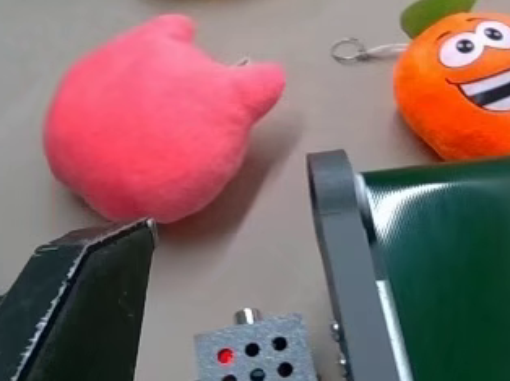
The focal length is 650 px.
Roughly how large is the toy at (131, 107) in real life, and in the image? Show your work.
Real size: about 8.7 cm
Edges: (68, 72), (238, 168)
Apparent size = sqrt((238 - 68)^2 + (168 - 72)^2) = 195 px
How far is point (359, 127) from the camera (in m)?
0.31
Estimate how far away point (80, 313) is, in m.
0.07
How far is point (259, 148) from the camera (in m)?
0.30
